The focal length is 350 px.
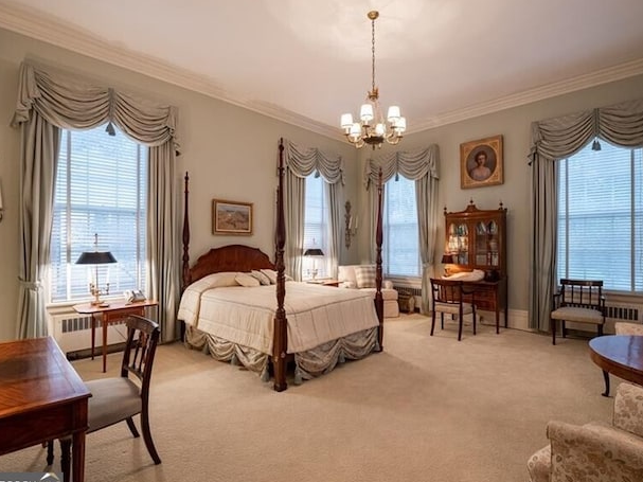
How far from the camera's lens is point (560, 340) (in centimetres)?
472

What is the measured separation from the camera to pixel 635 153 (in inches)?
176

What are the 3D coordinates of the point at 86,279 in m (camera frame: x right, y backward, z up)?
(-2.73, -4.15, -0.44)

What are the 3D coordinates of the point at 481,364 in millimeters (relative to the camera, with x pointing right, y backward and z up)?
(1769, -3855, -1370)

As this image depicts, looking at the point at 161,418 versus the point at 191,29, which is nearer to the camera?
the point at 161,418

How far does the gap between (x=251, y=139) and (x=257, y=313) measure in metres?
3.23

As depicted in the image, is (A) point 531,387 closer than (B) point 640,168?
Yes

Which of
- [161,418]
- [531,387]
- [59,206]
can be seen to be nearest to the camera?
[161,418]

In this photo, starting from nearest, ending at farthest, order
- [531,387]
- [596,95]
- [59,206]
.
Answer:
1. [531,387]
2. [59,206]
3. [596,95]

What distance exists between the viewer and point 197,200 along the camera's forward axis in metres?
5.04

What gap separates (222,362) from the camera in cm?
397

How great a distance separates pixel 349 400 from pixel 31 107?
416 cm

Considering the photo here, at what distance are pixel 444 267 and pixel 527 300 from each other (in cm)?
137

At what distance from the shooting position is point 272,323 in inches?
130

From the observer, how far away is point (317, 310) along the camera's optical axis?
3.61 metres

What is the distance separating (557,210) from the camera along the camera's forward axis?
5.02 m

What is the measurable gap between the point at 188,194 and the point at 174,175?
0.30 m

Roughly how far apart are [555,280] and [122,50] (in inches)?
250

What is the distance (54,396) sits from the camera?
1321 mm

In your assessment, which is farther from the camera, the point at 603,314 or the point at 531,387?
the point at 603,314

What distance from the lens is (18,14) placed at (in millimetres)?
3523

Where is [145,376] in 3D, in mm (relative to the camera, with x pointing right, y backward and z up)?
(-1015, -2055, -784)

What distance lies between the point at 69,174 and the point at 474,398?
4.73 m
